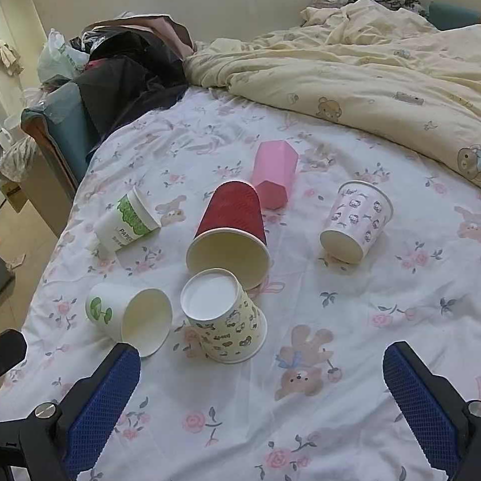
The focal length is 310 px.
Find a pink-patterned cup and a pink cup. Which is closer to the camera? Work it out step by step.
Pink-patterned cup: at (361, 212), depth ≈ 30.9 cm
Pink cup: at (274, 162), depth ≈ 41.8 cm
Comparison: 30.9 < 41.8
Closer: pink-patterned cup
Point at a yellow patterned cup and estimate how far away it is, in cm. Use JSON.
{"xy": [230, 327], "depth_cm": 25.2}
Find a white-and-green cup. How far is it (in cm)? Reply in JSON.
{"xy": [127, 221], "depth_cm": 38.7}
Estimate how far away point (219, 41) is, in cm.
99.9
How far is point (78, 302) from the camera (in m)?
0.36
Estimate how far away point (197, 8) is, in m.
1.18
